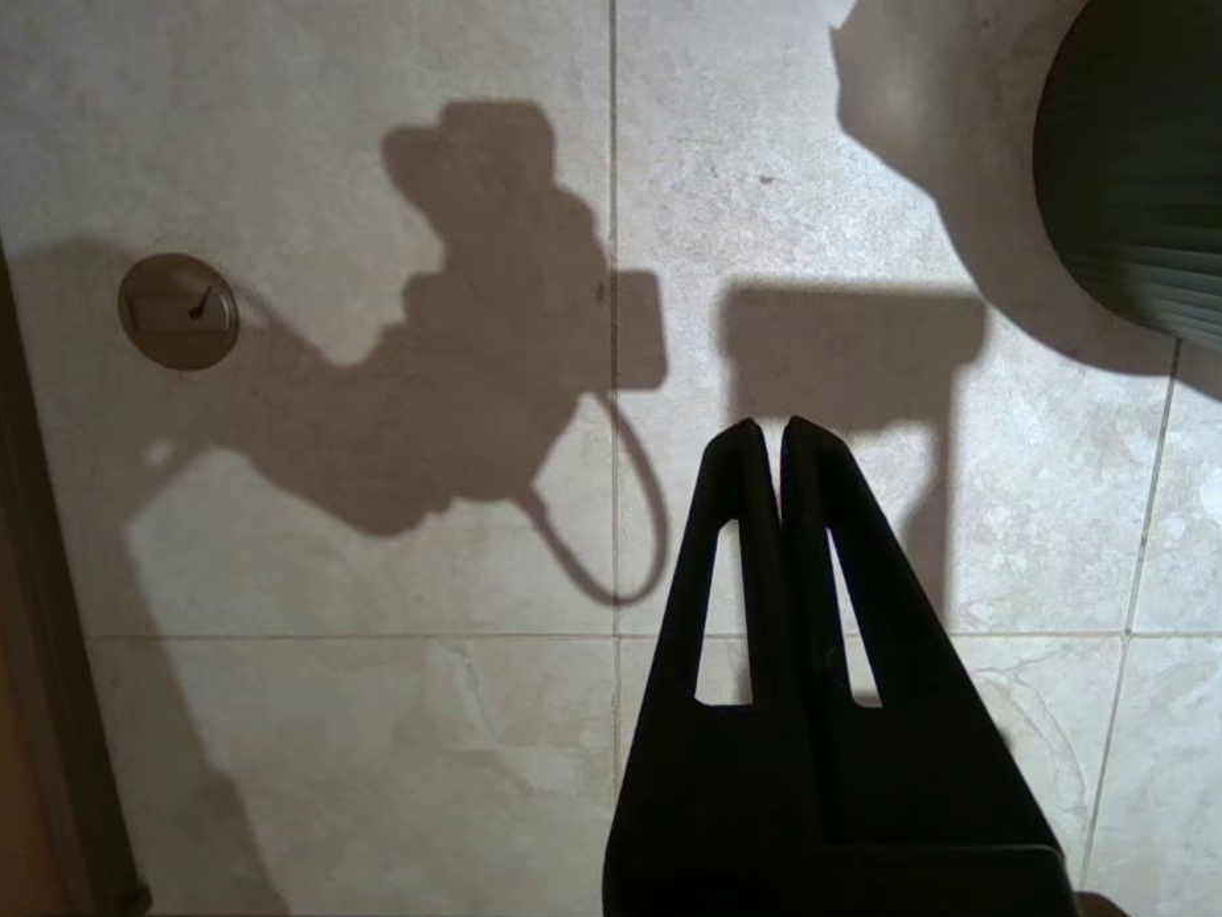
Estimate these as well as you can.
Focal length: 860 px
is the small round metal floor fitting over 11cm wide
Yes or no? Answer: no
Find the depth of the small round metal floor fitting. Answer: 43.6cm
